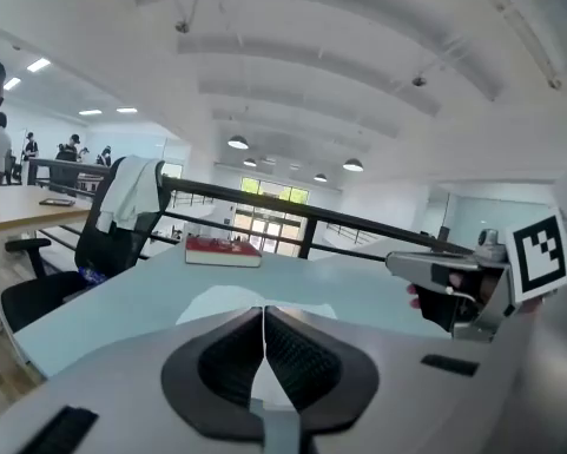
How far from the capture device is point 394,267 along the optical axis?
0.200m

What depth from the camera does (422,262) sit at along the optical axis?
168mm

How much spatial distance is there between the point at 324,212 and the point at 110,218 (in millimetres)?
1159

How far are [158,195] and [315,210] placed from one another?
2.788 ft

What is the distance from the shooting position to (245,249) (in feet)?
2.240

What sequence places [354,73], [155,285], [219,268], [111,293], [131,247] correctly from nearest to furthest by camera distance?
1. [111,293]
2. [155,285]
3. [219,268]
4. [131,247]
5. [354,73]

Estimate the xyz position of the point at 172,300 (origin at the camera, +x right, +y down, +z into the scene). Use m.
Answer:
(-0.246, 0.167, 0.336)

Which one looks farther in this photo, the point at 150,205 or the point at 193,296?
the point at 150,205

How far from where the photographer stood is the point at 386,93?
3060mm

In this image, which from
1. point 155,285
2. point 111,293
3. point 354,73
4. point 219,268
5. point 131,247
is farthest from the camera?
point 354,73

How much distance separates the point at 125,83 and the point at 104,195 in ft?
9.438

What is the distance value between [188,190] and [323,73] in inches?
153.30

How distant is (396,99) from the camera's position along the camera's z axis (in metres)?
3.115

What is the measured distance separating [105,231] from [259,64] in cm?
424.2

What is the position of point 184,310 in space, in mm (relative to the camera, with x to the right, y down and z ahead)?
(-205, 178, 318)

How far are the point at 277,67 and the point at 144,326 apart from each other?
4545mm

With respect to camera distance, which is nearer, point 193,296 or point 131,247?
point 193,296

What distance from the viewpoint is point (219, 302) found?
374 mm

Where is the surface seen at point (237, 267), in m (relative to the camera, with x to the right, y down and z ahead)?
(-0.163, 0.145, 0.611)

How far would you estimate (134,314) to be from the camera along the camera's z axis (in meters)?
0.254

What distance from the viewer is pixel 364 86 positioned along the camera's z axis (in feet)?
10.070

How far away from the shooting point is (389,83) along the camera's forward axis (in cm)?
273.6
